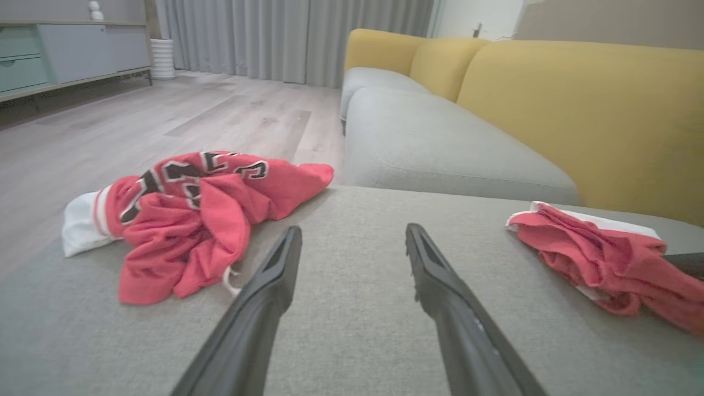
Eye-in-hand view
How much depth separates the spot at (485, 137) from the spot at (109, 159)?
0.330 metres
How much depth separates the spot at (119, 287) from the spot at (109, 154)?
0.978 metres
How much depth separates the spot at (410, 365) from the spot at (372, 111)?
0.792 metres
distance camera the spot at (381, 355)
0.184 metres
